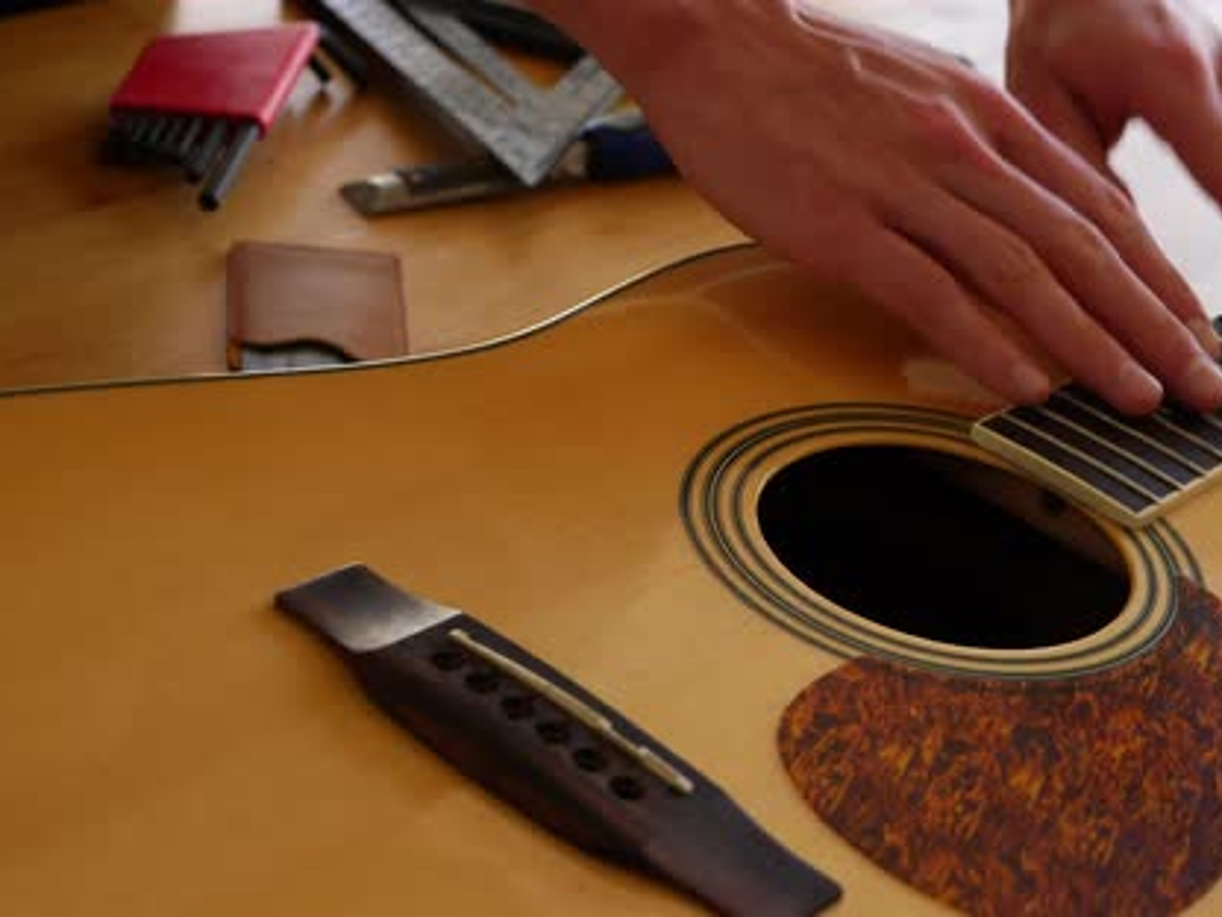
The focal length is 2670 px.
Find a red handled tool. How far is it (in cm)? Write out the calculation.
Position in the image: (207, 101)
Opposite edges: (110, 160), (318, 33)
Size in pixels = √((318 − 110)² + (160 − 33)²) = 244 px
True size ≈ 8.2 cm
Depth = focal length × true size ÷ size in pixels = 2670 × 8.2 ÷ 244 = 89.7 cm
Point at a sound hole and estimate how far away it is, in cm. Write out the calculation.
Position in the image: (941, 548)
Opposite edges: (762, 498), (1126, 598)
Size in pixels = √((1126 − 762)² + (598 − 498)²) = 377 px
True size ≈ 10.7 cm
Depth = focal length × true size ÷ size in pixels = 2670 × 10.7 ÷ 377 = 75.8 cm
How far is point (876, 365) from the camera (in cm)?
76.6
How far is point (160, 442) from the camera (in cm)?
69.5
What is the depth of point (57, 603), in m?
0.646
